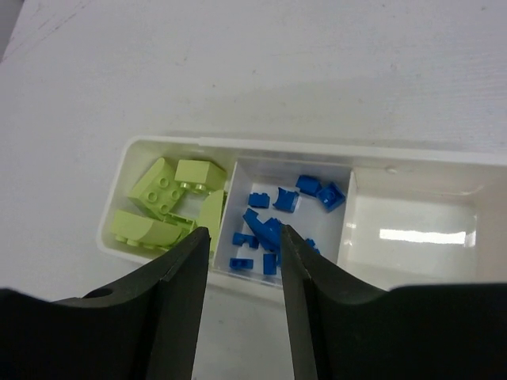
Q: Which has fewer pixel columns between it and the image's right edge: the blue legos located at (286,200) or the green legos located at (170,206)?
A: the blue legos
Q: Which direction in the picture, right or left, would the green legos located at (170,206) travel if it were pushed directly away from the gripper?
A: left
